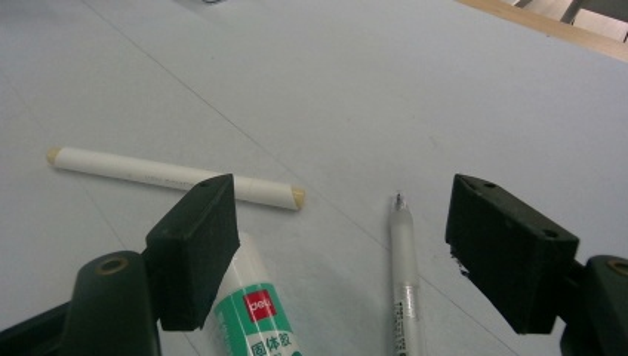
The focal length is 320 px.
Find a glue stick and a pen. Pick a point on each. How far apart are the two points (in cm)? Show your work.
Glue stick: pixel (249, 313), depth ≈ 11.5 cm
Pen: pixel (406, 316), depth ≈ 13.3 cm
Difference in the image plane ≈ 6.2 cm
Depth difference = 13.3 - 11.5 = 1.8 cm
Total distance = √(difference in the image plane² + depth difference²) = √(6.2² + 1.8²) = 6.5 cm
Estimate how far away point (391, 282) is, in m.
0.151
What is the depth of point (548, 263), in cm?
6.5
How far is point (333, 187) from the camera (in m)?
0.185
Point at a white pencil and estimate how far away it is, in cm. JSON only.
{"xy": [255, 190], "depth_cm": 16.8}
